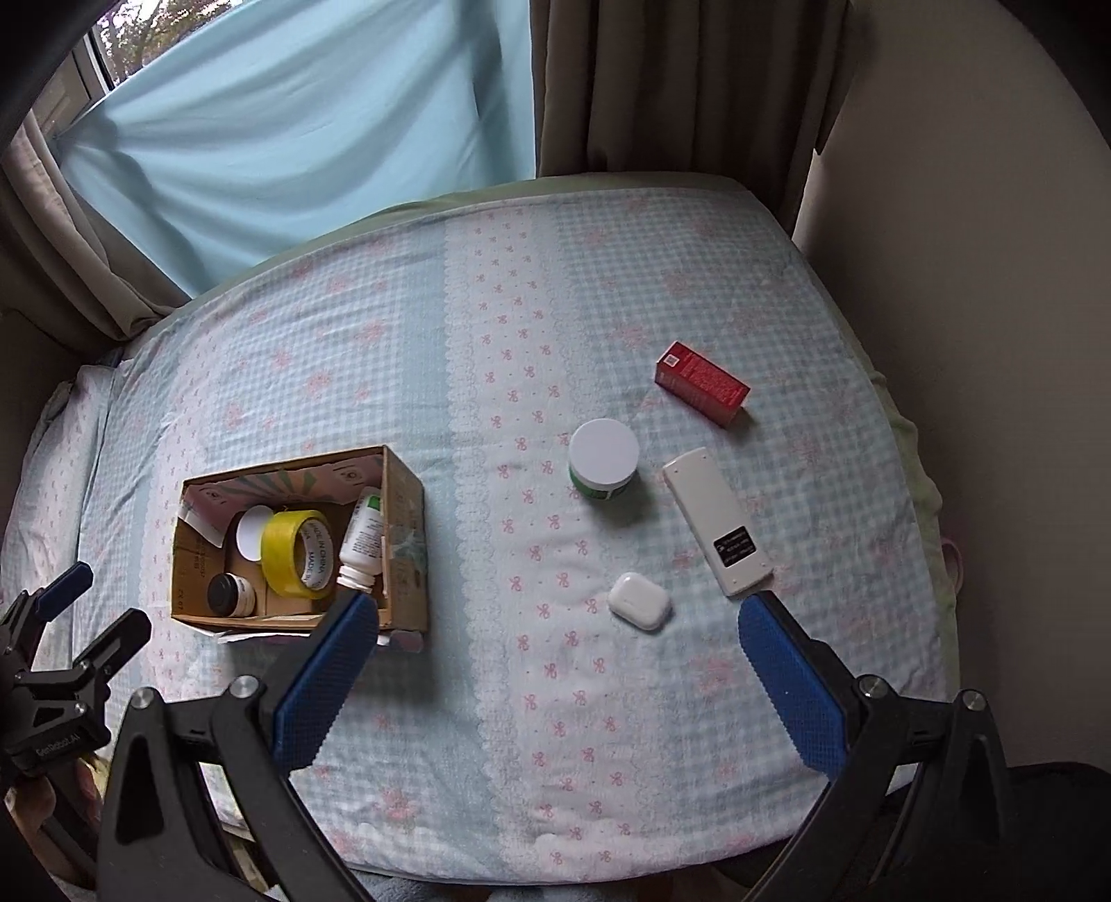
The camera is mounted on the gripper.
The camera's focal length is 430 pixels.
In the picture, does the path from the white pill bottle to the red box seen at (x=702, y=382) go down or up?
up

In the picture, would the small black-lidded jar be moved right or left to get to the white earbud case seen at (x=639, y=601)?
right

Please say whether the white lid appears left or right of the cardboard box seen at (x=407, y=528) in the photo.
right

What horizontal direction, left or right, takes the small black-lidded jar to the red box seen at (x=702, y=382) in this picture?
right

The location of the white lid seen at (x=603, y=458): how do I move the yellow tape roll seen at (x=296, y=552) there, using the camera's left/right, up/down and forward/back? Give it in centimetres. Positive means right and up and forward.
+31.7, +9.7, +3.1

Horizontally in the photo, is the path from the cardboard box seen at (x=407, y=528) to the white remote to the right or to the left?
right

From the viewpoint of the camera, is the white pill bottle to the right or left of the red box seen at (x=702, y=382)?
left

